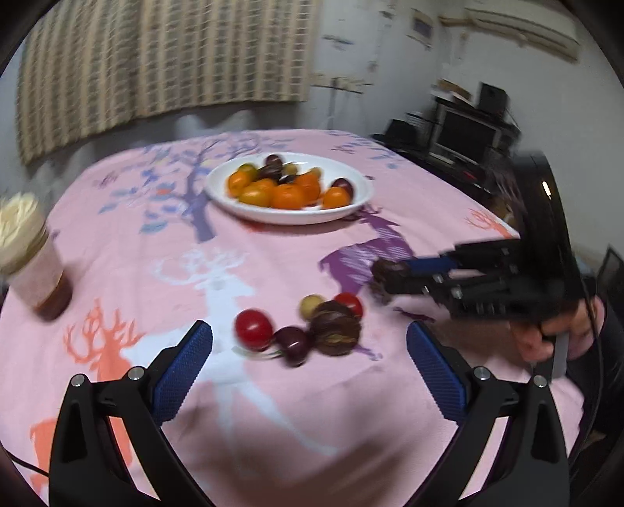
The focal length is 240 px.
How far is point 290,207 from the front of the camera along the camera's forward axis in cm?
28.6

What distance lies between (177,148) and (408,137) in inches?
46.17

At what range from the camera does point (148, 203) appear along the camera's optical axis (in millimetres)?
312

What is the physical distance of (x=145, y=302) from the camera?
18.3 centimetres

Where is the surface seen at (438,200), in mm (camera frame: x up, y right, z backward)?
(112, 259, -420)

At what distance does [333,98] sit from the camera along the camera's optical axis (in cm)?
109.4

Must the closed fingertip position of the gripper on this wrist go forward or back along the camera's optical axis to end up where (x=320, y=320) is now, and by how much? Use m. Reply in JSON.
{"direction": "forward", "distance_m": 0.032}

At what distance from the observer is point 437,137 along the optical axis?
132.6cm

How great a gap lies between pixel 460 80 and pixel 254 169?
1723 millimetres

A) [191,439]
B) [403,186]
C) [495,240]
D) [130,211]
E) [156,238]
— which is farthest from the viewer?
[403,186]

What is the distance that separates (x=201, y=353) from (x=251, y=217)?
199 millimetres

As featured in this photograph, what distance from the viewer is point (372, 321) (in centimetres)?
20.3

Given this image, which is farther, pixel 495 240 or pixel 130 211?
pixel 130 211

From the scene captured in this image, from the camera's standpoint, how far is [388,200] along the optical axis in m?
0.395

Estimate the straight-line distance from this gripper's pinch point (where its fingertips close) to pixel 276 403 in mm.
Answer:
68

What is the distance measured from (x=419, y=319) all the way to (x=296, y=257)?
14.2cm

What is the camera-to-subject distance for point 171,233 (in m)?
0.264

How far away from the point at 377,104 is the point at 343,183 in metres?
1.273

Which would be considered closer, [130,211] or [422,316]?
[422,316]

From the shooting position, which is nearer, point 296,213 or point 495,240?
point 495,240

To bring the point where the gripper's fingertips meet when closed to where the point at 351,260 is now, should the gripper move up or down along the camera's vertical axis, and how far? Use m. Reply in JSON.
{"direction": "up", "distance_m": 0.031}

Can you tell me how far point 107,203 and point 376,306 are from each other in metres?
0.438

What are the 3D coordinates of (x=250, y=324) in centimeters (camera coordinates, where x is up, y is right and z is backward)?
(-4.8, -4.1, -16.2)

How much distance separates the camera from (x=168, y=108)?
0.676m

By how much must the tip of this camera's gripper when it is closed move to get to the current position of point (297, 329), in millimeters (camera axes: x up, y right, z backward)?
(-17, -8, -35)

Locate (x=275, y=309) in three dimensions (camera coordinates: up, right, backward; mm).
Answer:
(-46, -28, -202)

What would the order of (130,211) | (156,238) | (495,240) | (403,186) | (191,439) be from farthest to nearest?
1. (403,186)
2. (130,211)
3. (156,238)
4. (495,240)
5. (191,439)
